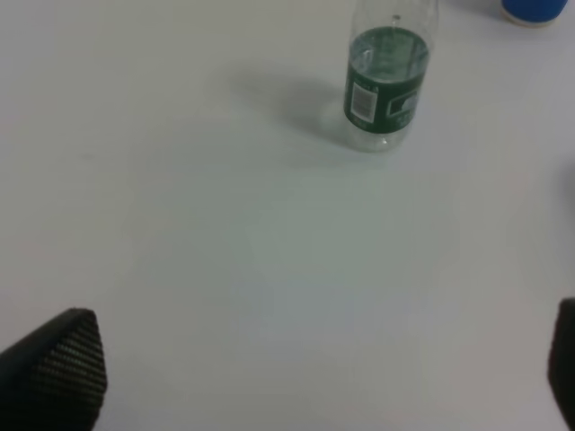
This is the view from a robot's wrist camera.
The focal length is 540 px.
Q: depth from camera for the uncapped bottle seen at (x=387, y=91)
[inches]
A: Around 15.2 inches
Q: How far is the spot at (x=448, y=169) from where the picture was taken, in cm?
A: Around 42.9 centimetres
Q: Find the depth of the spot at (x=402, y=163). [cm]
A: Around 43.3 centimetres
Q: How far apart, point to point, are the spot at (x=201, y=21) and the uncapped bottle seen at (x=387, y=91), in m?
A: Around 0.241 metres
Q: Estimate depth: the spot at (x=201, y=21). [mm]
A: Around 538 millimetres
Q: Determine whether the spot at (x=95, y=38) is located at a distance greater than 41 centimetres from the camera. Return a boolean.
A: True
